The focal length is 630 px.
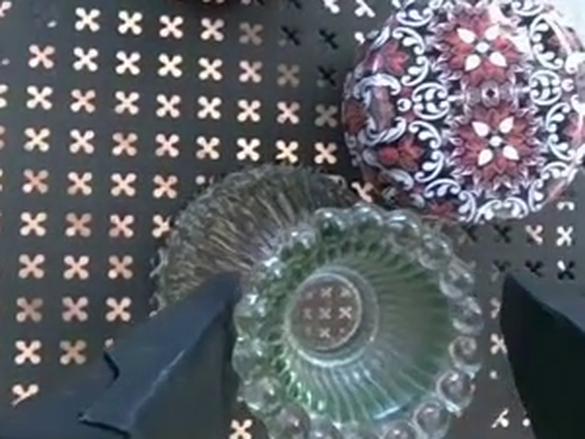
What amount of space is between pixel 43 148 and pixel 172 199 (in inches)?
1.41

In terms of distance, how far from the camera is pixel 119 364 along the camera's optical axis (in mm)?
72

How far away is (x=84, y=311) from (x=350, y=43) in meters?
0.106

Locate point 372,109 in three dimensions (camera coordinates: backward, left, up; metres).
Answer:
(-0.149, -0.019, 0.026)

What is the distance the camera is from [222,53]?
0.583ft

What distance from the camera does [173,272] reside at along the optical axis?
175 millimetres

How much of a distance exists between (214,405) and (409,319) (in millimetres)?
37

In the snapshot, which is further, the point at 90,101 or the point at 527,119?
the point at 90,101

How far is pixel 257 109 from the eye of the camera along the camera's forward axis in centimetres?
18.0

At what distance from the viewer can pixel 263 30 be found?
18.0 cm

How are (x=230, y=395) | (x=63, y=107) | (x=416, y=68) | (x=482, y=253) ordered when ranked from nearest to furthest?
(x=230, y=395)
(x=416, y=68)
(x=63, y=107)
(x=482, y=253)

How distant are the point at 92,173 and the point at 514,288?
0.116 m

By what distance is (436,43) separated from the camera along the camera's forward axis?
147 mm

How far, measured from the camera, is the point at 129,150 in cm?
17.4

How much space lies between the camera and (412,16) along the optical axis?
0.488 ft

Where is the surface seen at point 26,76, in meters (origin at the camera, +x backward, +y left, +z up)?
(-0.169, 0.070, 0.038)

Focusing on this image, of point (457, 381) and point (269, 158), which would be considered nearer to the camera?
point (457, 381)

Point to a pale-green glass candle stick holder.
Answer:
(358,331)
